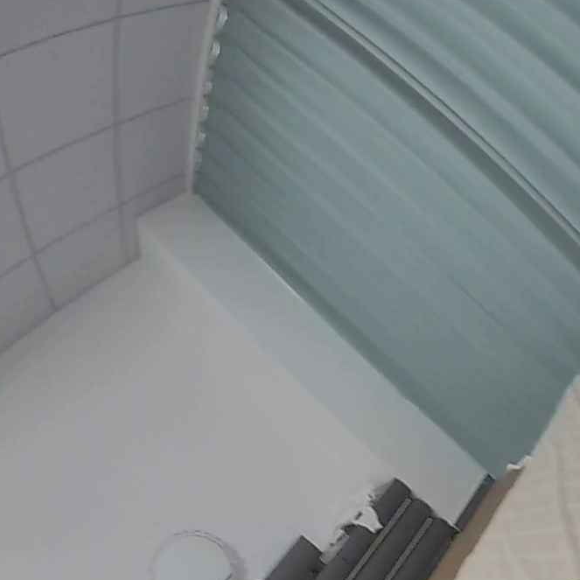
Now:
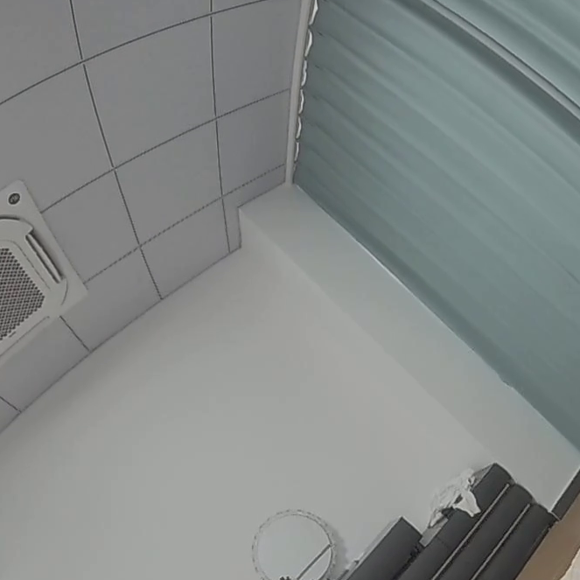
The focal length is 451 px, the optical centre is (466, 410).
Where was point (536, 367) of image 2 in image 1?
[433, 382]
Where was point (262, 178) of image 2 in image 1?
[161, 187]
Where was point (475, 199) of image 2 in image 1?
[371, 214]
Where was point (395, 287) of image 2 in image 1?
[294, 301]
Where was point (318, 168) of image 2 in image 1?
[218, 178]
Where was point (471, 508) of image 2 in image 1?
[373, 524]
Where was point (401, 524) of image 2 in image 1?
[301, 542]
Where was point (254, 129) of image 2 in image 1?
[155, 137]
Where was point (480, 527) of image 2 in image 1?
[382, 542]
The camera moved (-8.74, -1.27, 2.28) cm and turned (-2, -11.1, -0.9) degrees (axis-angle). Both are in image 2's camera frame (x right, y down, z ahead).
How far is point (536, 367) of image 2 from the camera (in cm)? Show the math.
Match in image 1: (433, 382)
Lens distortion: small
Without the rotation = (433, 382) rotated by (2, 11.1, 0.9) degrees = (521, 366)
Shift in x = 521 − 536 = -15 px
Pixels from centre = 521 − 466 = 55 px
Depth = (focal length × move right − pixels from centre × move ahead) ÷ shift = (451 × (-8.74) − 55 × 2.28) ÷ (-15) = (-3941.74 − 125.4) ÷ (-15) = -4067.14 ÷ (-15) = 271.1 cm
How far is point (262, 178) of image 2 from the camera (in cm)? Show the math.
Match in image 1: (161, 187)
Lens distortion: too large to triangulate
Estimated depth ≈ 267.0 cm
